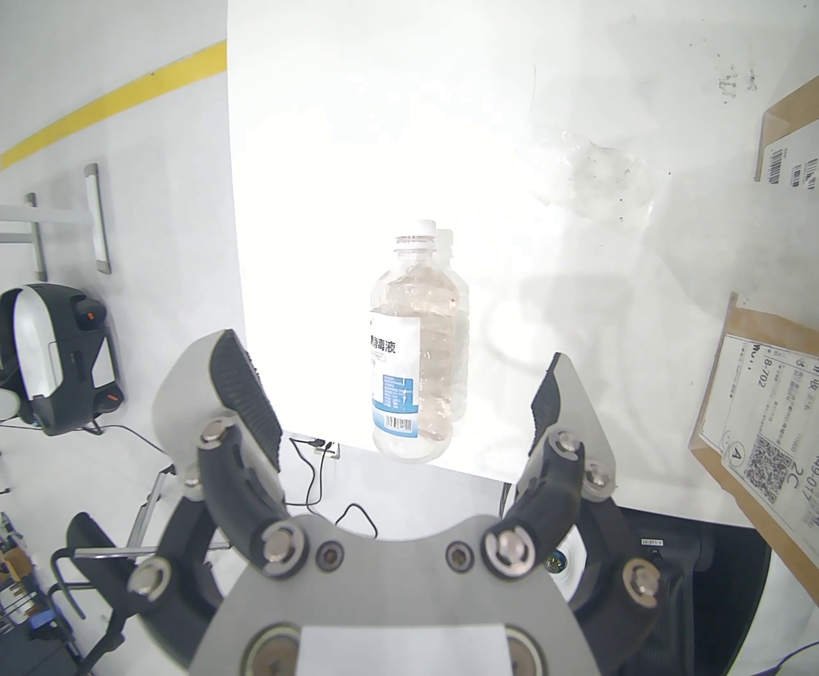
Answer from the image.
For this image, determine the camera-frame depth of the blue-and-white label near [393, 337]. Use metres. approx. 0.209 metres
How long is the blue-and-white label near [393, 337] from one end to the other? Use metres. approx. 0.088 metres
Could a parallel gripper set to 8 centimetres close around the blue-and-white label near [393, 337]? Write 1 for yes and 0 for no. 1
